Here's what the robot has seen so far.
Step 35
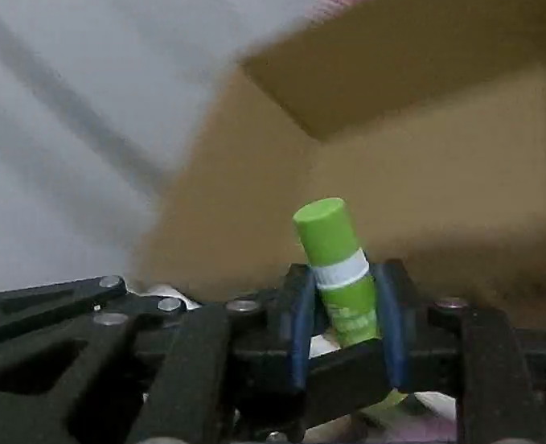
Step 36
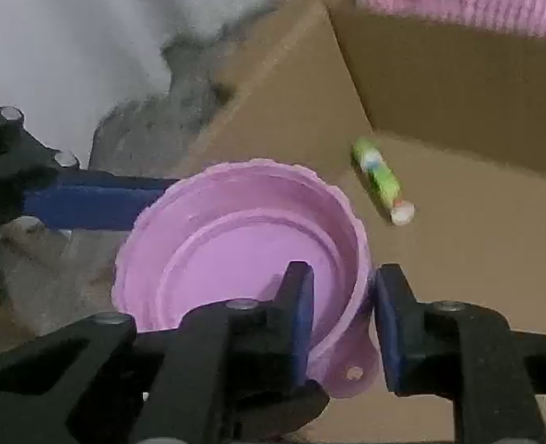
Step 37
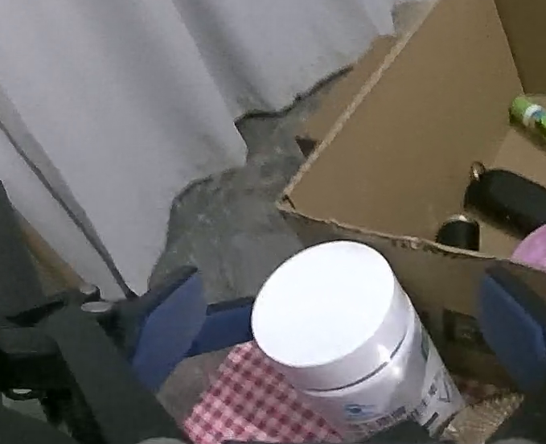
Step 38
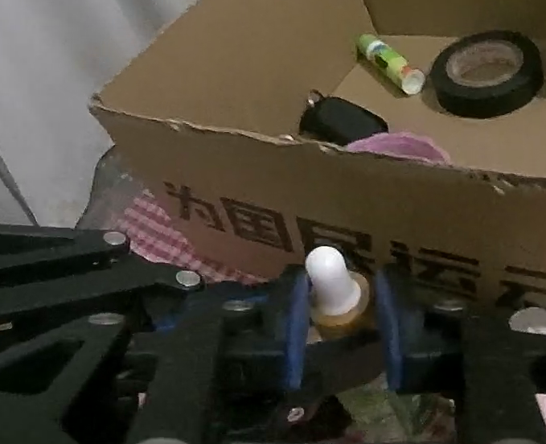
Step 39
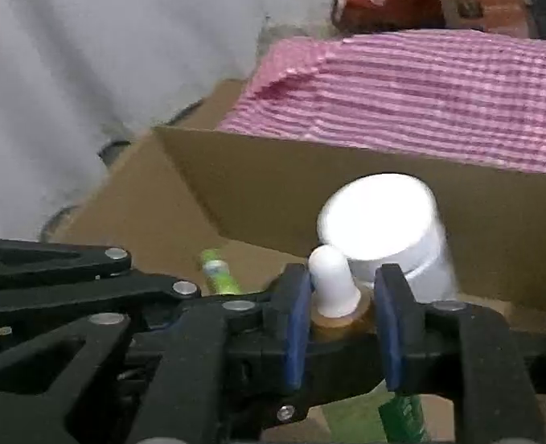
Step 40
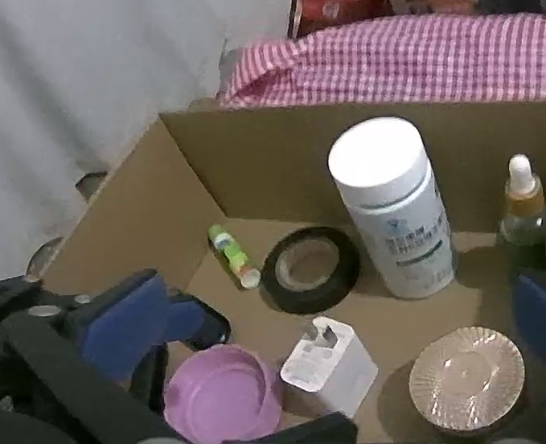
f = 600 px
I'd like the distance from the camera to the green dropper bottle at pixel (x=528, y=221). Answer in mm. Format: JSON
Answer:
{"estimate_mm": 303}
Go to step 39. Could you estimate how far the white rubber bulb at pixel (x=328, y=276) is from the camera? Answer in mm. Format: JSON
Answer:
{"estimate_mm": 137}
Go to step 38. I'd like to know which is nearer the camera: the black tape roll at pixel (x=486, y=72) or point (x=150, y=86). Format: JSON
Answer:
{"estimate": "point (x=150, y=86)"}
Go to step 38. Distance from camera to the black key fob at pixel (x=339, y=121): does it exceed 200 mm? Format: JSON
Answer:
{"estimate": true}
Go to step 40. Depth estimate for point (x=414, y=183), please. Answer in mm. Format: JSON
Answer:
{"estimate_mm": 309}
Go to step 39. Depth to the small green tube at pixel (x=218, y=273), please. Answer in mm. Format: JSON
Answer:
{"estimate_mm": 428}
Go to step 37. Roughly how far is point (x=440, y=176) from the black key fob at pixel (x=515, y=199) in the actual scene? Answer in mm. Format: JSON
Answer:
{"estimate_mm": 43}
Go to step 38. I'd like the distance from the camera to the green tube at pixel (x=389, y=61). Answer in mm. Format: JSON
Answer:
{"estimate_mm": 360}
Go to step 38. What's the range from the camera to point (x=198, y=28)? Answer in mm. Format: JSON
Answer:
{"estimate_mm": 295}
